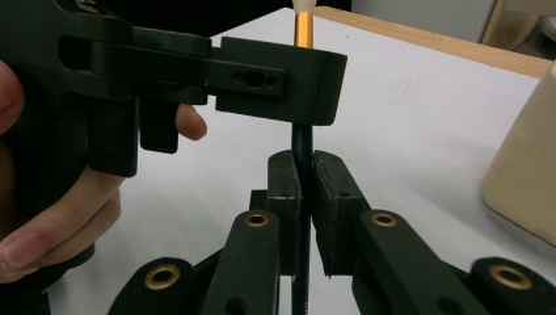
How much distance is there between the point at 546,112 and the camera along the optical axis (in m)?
0.150

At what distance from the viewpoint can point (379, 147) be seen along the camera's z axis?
27.2 cm

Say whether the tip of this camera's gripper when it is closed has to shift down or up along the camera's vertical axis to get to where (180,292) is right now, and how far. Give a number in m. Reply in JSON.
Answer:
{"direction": "down", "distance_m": 0.017}

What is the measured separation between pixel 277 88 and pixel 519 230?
0.217 m

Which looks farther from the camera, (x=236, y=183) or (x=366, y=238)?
(x=236, y=183)

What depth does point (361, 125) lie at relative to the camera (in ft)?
0.978

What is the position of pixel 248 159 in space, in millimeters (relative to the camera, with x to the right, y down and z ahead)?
(-29, 2, 282)

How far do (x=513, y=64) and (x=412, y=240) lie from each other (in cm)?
43.8

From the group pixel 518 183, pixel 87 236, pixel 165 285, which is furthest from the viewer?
pixel 518 183

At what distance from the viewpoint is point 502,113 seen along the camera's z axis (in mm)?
285

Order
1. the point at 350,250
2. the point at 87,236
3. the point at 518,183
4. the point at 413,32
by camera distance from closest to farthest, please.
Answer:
the point at 350,250 < the point at 87,236 < the point at 518,183 < the point at 413,32

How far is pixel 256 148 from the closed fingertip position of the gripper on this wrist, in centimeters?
18.3

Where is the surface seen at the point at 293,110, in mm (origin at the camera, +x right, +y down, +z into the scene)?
(5, -14, 84)

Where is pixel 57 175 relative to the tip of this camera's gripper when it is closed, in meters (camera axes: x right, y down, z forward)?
(-0.117, 0.002, 0.026)

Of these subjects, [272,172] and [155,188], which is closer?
[272,172]

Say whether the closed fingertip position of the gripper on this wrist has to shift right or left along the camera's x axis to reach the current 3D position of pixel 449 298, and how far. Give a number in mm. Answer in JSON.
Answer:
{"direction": "right", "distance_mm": 19}

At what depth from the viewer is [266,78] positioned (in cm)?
8.8

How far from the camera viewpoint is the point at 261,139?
0.990 ft

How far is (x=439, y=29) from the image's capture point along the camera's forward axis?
4.301 ft

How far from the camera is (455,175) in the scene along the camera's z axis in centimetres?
23.7

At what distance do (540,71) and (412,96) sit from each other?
0.570 feet

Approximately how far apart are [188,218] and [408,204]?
17.9 centimetres

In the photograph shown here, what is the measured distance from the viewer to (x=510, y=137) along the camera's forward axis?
0.178 metres

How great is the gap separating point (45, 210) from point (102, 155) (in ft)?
0.149

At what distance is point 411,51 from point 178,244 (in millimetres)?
385

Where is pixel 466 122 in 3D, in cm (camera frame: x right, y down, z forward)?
(18.8, -3.4, 28.1)

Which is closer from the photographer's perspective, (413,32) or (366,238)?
(366,238)
